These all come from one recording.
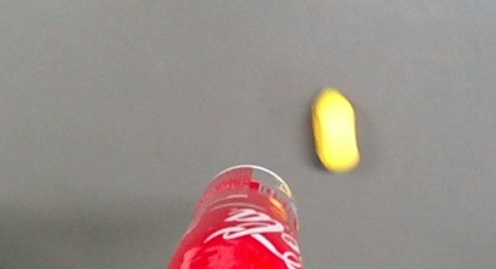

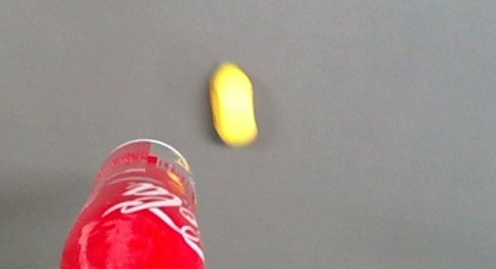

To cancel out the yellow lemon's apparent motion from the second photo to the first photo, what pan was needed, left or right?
right

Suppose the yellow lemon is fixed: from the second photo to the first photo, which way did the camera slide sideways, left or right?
left

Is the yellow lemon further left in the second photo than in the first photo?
yes

